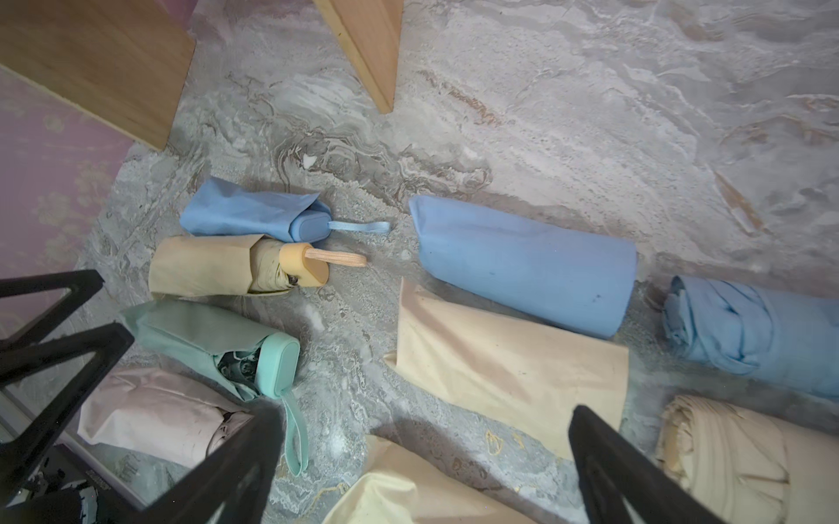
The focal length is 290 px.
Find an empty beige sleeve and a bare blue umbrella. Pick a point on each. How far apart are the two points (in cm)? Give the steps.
Empty beige sleeve: pixel (512, 363), depth ≈ 20.7 cm
Bare blue umbrella: pixel (748, 330), depth ≈ 16.4 cm
Difference in the image plane ≈ 12.3 cm
Depth difference = 20.7 − 16.4 = 4.3 cm
Straight-line distance = √(difference in the image plane² + depth difference²) = √(12.3² + 4.3²) = 13.0 cm
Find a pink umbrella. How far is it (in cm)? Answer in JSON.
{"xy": [149, 413], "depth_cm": 27.4}
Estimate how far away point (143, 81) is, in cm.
43.2
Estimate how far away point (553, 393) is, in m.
0.20
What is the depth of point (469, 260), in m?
0.22
